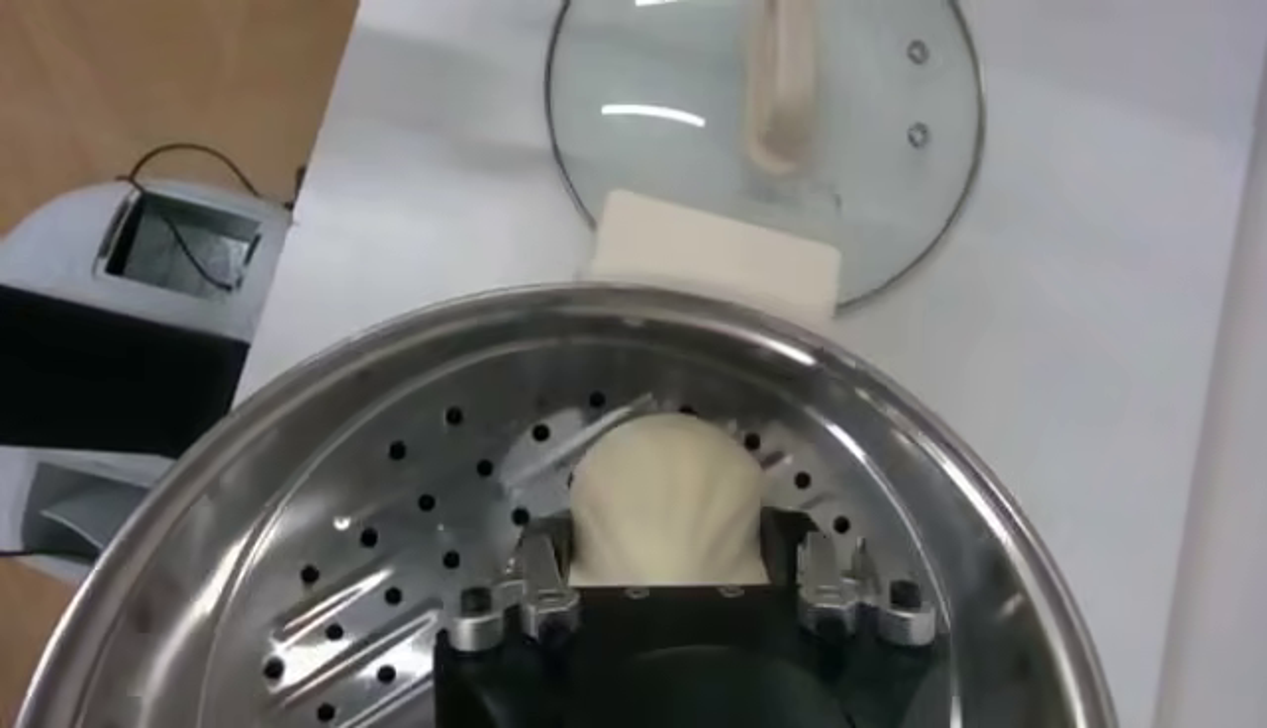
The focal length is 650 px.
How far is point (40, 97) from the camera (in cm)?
112.3
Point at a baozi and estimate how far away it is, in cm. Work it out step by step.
Pixel: (664, 499)
Endpoints: (571, 501), (763, 497)
Apparent span = √((763 - 571)² + (501 - 497)²) = 192 px
True span ≈ 6.8 cm
Depth = focal length · true span / apparent span = 650 · 6.8 / 192 = 23.0 cm
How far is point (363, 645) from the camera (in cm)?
23.8
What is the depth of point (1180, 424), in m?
0.414
